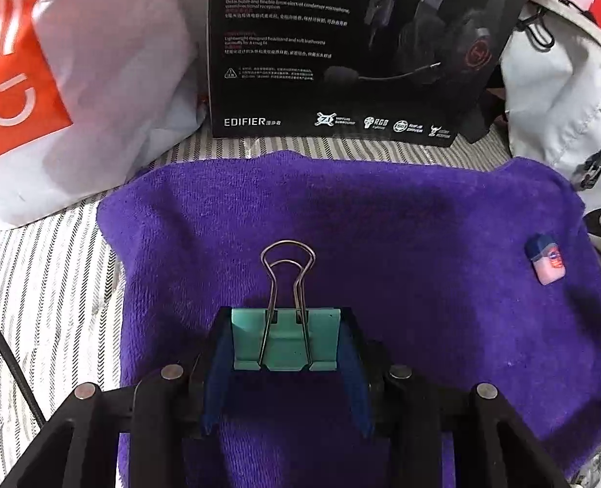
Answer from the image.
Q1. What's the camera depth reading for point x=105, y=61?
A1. 8.6 centimeters

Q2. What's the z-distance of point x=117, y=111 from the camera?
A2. 11.6 centimeters

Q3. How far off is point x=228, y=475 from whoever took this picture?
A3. 9.7 centimeters

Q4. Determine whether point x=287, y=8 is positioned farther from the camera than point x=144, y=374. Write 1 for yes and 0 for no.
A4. 1

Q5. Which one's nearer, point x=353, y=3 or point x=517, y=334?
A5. point x=353, y=3

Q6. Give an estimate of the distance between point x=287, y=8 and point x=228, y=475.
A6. 23.0 centimeters

